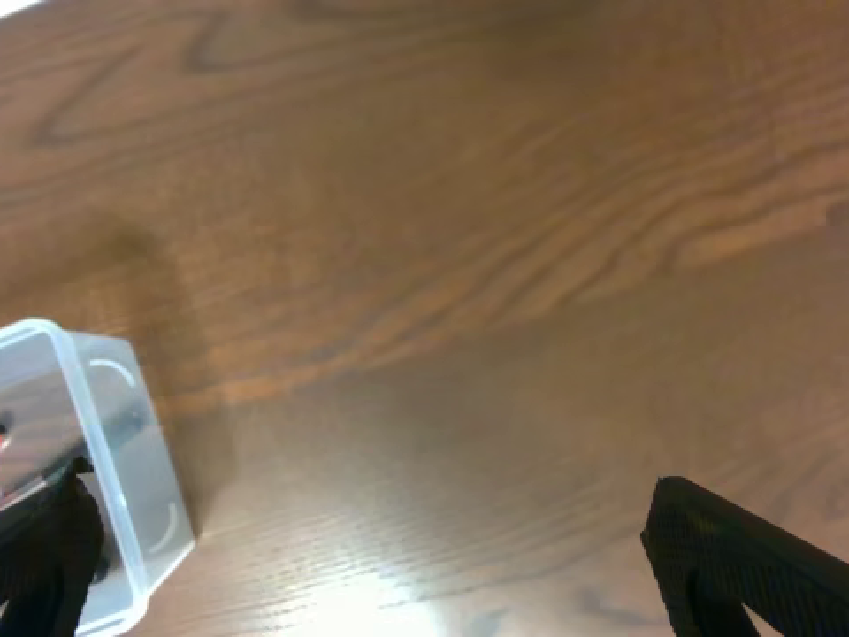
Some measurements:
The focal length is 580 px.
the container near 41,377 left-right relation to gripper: left
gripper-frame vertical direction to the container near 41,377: down
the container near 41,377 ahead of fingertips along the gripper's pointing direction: 29.8 centimetres
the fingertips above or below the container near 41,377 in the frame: below
